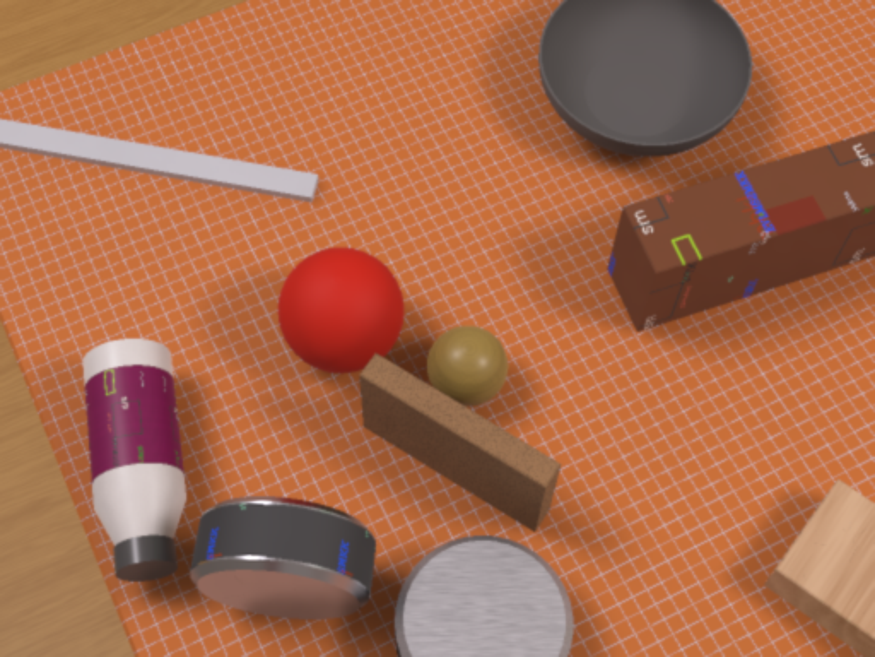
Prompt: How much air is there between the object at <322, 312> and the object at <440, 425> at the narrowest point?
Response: around 1.2 cm

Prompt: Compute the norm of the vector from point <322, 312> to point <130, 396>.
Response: around 10.4 cm

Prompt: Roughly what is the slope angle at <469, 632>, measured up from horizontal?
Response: around 0°

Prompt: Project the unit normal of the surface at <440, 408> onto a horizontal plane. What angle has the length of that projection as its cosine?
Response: around 90°

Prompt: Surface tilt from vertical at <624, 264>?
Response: around 0°

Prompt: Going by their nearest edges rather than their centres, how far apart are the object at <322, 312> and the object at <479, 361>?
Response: around 1.8 cm

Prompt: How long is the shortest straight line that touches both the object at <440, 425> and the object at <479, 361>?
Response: around 1.6 cm

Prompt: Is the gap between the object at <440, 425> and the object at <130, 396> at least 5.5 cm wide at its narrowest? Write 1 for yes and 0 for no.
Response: 1

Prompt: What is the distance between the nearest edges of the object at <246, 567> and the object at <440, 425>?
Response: around 5.8 cm

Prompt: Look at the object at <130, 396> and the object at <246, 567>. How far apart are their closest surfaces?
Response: around 1.4 cm

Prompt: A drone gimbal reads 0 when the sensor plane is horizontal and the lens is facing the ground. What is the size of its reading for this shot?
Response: around 27°

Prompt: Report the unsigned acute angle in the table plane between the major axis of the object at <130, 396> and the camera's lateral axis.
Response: around 80°

